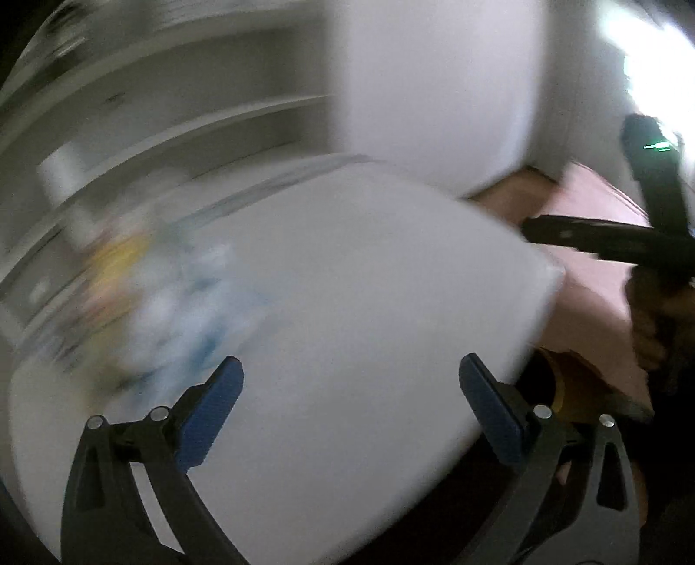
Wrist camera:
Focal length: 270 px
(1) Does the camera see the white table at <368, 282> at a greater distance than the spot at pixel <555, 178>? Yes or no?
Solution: No.
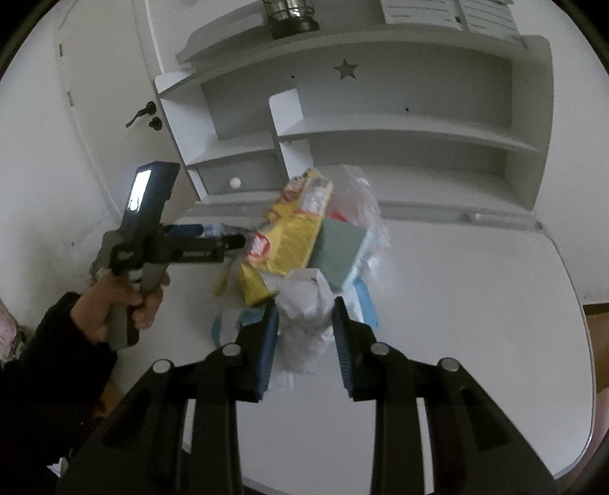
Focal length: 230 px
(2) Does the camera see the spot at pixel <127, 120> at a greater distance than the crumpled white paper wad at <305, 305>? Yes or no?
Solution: Yes.
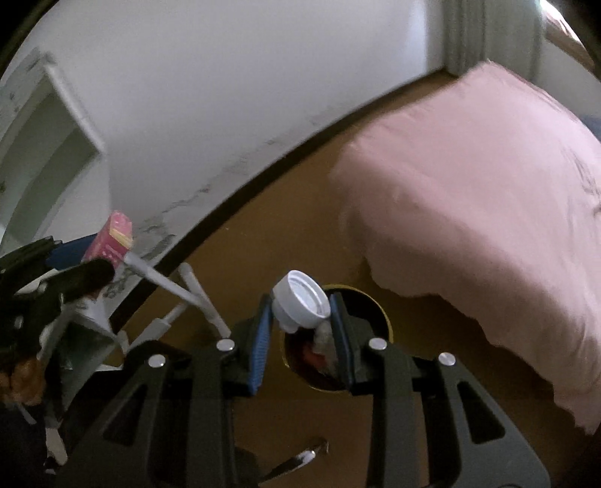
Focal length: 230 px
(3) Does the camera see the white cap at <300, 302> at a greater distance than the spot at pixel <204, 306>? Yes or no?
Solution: No.
